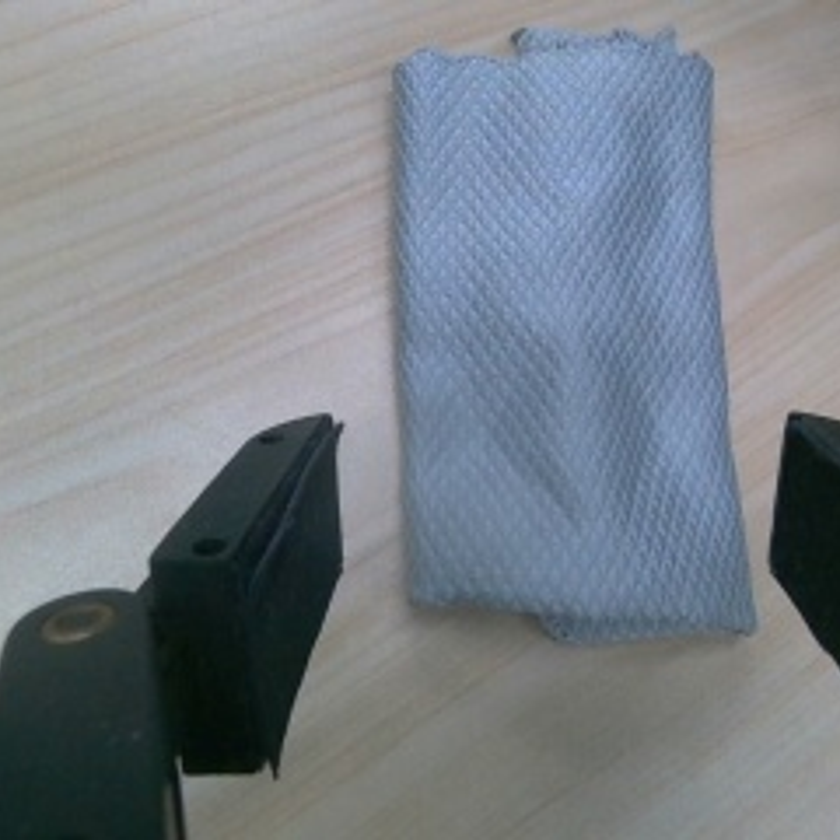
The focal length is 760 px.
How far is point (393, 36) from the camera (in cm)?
18.7
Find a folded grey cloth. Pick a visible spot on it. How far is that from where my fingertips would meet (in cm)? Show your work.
Where the fingertips would meet: pixel (548, 470), depth ≈ 11.4 cm
Folded grey cloth: pixel (561, 351), depth ≈ 15.0 cm
Ahead = object depth - fingertip depth = 15.0 - 11.4 = 3.6 cm
Right of the fingertips ≈ 0.6 cm
Down from the fingertips ≈ -2.1 cm
Distance = sqrt(ahead^2 + right^2 + down^2) = sqrt(3.6^2 + 0.6^2 + (-2.1)^2) = 4.2 cm
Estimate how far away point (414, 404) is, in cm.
15.3
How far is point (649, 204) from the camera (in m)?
0.17
